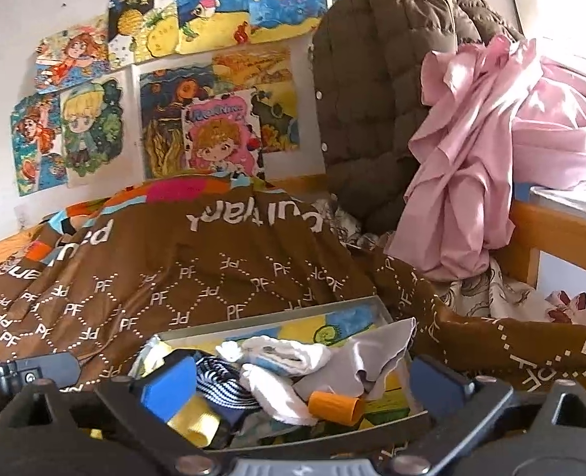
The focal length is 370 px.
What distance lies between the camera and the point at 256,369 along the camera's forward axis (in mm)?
342

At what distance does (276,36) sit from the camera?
110.0 cm

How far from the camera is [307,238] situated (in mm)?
667

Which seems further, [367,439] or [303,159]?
[303,159]

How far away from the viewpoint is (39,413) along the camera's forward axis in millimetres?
67

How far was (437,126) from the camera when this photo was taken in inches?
22.16

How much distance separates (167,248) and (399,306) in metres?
0.452

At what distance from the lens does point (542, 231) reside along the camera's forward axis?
15.51 inches

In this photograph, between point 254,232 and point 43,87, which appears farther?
point 43,87

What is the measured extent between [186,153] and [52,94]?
0.600m

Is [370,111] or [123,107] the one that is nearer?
[370,111]

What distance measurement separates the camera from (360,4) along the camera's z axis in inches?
28.83

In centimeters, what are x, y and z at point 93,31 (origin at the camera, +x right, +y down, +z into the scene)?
(-71.7, -75.9, 103.2)

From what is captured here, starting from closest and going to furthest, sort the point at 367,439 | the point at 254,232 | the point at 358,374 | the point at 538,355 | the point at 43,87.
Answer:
the point at 538,355
the point at 367,439
the point at 358,374
the point at 254,232
the point at 43,87

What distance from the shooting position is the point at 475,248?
1.396 ft

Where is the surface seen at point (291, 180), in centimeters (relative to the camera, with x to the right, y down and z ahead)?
(-0.5, -18.7, 117.9)

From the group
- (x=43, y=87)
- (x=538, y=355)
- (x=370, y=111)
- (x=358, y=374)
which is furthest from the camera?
(x=43, y=87)

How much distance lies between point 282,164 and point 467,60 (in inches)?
29.67

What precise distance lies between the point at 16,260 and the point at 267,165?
83.0cm

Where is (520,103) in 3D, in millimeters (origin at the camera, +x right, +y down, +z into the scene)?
(341, -213, 456)

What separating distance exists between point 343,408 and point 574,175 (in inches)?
17.34

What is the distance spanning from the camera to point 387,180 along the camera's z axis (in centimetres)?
74.3

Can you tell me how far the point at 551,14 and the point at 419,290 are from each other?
1.464m
